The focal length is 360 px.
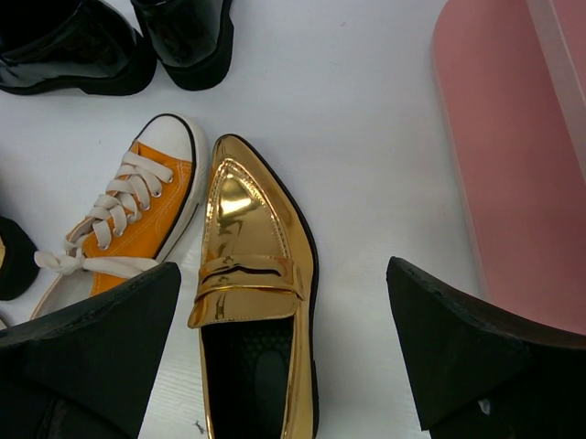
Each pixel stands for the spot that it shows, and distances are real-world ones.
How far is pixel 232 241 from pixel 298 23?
269 mm

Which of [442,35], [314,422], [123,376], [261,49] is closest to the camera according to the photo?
[123,376]

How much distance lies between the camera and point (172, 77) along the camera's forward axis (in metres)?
0.396

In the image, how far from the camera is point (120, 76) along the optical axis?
39.1 cm

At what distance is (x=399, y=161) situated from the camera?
35.4 centimetres

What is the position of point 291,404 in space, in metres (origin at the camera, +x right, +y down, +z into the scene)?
(-0.002, 0.122, 0.241)

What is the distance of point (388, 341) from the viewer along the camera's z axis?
0.320 m

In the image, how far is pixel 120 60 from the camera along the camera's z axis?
37.9cm

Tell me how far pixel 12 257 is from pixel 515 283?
472 millimetres

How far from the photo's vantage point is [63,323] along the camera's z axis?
0.084m

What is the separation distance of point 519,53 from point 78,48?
1.380ft

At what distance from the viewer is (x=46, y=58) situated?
14.45 inches

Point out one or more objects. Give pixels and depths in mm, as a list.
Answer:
- orange sneaker (128, 229): 328 mm
- pink shoe shelf (513, 165): 315 mm
- gold loafer (252, 302): 262 mm

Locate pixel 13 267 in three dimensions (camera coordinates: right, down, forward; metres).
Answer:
(-0.284, 0.046, 0.361)

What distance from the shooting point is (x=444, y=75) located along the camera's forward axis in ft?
1.127

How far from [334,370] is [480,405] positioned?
264 millimetres

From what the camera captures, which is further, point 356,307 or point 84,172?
point 84,172

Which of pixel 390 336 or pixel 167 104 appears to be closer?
pixel 390 336
